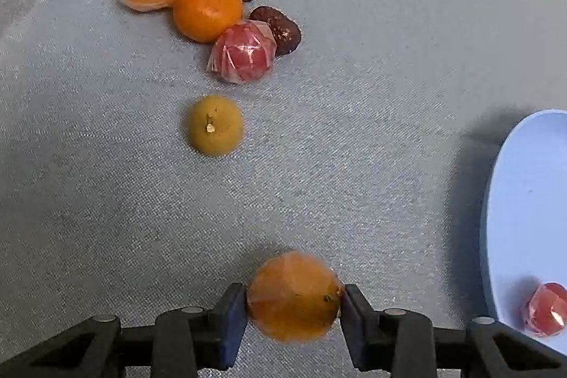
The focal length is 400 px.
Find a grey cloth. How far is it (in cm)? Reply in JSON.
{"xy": [42, 189], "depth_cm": 17.1}
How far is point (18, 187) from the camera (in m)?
0.168
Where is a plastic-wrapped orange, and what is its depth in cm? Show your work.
Pixel: (295, 294)
Endpoints: (274, 338), (315, 256)
Apparent size = sqrt((315 - 274)**2 + (338 - 256)**2) = 92 px
Physical size ~ 3.4 cm
Distance from the camera = focal length * physical size / apparent size = 400 * 3.4 / 92 = 14.8 cm
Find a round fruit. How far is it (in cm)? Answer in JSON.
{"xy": [207, 8], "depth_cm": 19.2}
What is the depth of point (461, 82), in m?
0.249
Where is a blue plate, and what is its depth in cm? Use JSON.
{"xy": [566, 206], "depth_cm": 23.5}
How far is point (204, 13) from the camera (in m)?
0.193
